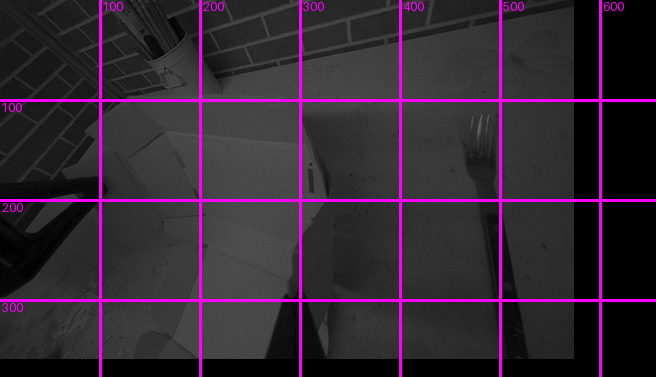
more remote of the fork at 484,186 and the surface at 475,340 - the fork at 484,186
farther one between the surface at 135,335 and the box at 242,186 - the surface at 135,335
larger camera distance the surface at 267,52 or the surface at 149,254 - the surface at 267,52
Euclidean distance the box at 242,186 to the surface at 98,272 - 32.3 cm
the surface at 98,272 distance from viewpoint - 32.6 cm
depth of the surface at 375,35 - 37.4 cm
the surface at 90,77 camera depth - 59.8 cm
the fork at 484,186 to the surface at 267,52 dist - 44.2 cm
